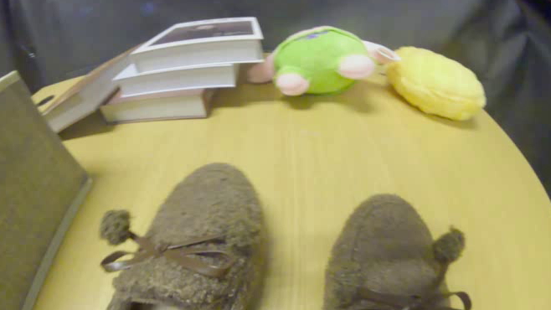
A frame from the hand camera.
the point at x=38, y=168 depth: 18.5 centimetres.
estimated 3D distance, the point at x=138, y=108 to the point at x=38, y=168: 18.1 centimetres.
true distance the point at x=304, y=231 to the point at x=121, y=207: 18.3 centimetres.
the point at x=112, y=121 range from camera: 35.4 centimetres.
closer: the point at x=138, y=108 or the point at x=106, y=247: The point at x=106, y=247.
